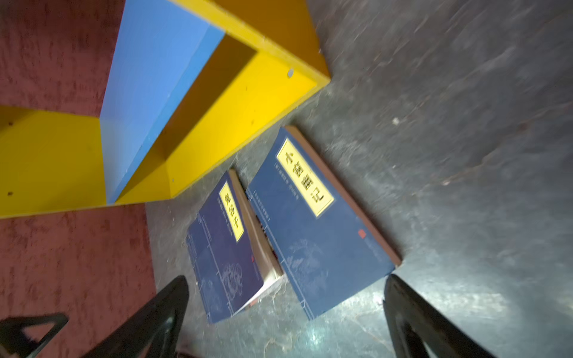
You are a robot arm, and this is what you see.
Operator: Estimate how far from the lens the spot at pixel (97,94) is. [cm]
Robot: Estimated at 61.1 centimetres.
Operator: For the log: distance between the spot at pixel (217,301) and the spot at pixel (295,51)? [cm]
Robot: Around 40.1 centimetres.
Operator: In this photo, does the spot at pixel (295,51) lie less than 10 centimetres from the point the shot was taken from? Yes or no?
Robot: No.
